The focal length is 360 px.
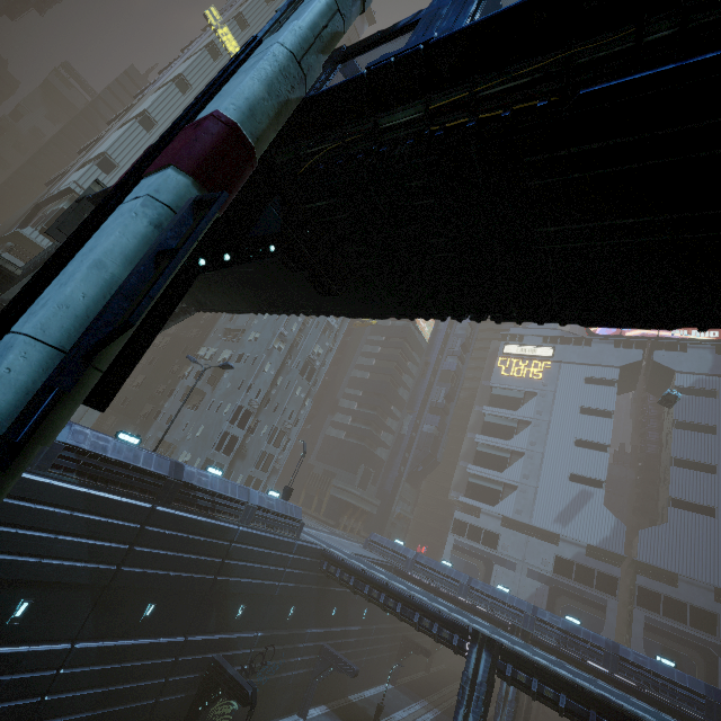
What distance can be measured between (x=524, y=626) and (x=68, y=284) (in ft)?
136

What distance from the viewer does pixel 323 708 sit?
30984mm

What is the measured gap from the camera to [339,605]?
106ft

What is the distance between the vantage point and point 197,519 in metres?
19.8

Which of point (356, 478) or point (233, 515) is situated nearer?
point (233, 515)

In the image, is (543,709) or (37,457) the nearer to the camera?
(37,457)

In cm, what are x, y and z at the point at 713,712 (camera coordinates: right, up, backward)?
(2460, -2452, -2511)

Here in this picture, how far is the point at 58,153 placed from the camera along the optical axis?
234 ft

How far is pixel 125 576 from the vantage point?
17047 millimetres

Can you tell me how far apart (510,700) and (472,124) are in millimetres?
42418

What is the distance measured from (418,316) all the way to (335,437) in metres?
56.4

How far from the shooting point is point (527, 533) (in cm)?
5975

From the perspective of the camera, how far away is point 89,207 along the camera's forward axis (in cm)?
1220

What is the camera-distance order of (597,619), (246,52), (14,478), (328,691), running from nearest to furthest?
1. (14,478)
2. (246,52)
3. (328,691)
4. (597,619)

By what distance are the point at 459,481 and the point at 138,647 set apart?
6018 centimetres

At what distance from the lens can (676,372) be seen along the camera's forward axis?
2327 inches

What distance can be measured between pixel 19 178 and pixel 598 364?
112184 millimetres

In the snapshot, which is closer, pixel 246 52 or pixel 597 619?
pixel 246 52

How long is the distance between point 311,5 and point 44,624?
74.2 feet

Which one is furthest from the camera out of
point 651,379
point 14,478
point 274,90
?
point 651,379

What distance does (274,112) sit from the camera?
5398 millimetres

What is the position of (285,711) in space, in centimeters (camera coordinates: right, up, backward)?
(-574, -2691, -2764)

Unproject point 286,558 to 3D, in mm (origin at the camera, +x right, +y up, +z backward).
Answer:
(-5277, -14139, -25781)
